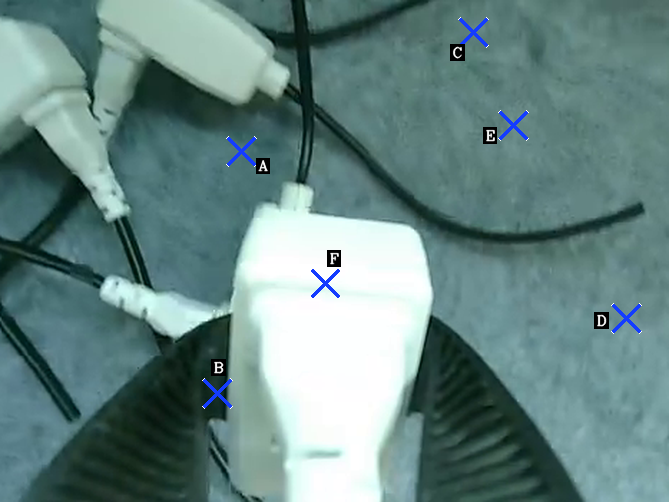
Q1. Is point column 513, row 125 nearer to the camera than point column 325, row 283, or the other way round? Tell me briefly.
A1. Point column 325, row 283, it seems.

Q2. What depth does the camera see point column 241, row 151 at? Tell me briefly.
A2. Estimated at 0.210 m.

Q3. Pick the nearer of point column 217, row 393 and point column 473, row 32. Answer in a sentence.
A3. Point column 217, row 393 is the nearer one.

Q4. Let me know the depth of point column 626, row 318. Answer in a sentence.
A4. The camera is 0.213 m from point column 626, row 318.

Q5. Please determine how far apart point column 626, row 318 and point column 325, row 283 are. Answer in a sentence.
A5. That's roughly 0.137 m.

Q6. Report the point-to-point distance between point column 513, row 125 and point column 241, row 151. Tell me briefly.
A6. Roughly 0.090 m.

